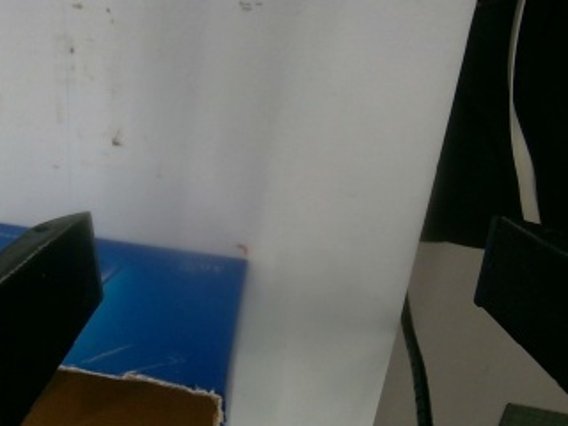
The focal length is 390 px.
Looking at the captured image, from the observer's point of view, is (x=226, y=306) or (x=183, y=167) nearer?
(x=226, y=306)

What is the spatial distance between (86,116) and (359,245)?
0.248 meters

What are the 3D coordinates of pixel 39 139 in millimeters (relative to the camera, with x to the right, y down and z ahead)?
(-201, -61, 299)

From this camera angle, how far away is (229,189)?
0.315 m

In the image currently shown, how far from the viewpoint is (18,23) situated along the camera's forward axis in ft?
0.904

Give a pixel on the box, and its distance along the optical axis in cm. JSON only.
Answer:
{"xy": [165, 311], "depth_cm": 23.5}

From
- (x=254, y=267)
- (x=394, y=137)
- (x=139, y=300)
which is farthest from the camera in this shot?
(x=254, y=267)

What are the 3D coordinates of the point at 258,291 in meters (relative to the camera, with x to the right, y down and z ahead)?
(-0.024, 0.070, 0.342)

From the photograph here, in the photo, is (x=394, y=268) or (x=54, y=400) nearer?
(x=54, y=400)

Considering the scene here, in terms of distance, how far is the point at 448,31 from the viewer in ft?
0.946

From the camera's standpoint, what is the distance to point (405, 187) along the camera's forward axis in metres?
0.320

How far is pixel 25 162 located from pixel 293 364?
0.298 metres

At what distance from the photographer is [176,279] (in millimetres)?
278

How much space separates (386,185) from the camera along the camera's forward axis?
31.9cm

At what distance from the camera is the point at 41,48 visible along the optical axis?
28.1 cm

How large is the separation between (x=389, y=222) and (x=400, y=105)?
0.094m

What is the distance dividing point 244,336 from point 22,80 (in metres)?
0.286

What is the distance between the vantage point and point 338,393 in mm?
375
